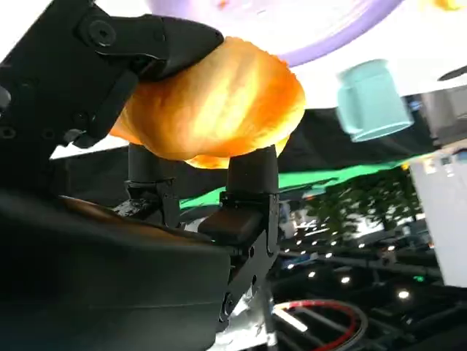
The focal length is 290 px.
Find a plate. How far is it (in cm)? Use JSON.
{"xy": [322, 30], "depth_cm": 26.1}
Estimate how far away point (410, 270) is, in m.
4.38
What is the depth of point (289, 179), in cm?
101.1
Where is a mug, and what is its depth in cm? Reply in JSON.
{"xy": [373, 99], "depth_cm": 38.6}
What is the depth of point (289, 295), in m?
5.21
